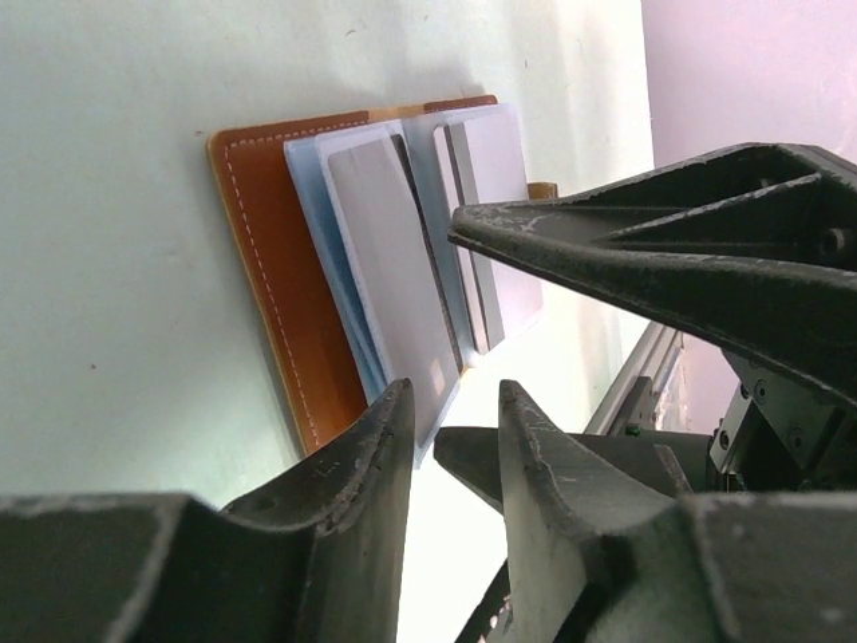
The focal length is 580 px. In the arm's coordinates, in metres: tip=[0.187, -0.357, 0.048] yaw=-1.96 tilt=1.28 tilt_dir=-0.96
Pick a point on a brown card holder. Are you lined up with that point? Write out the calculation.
Brown card holder: at (247, 148)
Spot straight below the gripper: (342, 388)
Offset right in the image ≈ -0.035 m
Offset up in the image ≈ 0.060 m
Image right, in the arm's axes = (cos(yaw), sin(yaw)) = (cos(-1.96), sin(-1.96)) = (-0.379, -0.925)
Image up, in the arm's axes = (-sin(yaw), cos(yaw)) = (0.925, -0.379)
Move = offset right · image right + offset up · image up = -0.035 · (-0.379, -0.925) + 0.060 · (0.925, -0.379) = (0.069, 0.010) m
Goal = tip + move = (0.187, -0.357) + (0.069, 0.010) = (0.256, -0.347) m
Distance to move = √(0.069² + 0.010²) = 0.070 m
Lined up (within 0.02 m)? 0.070 ≥ 0.02, so no
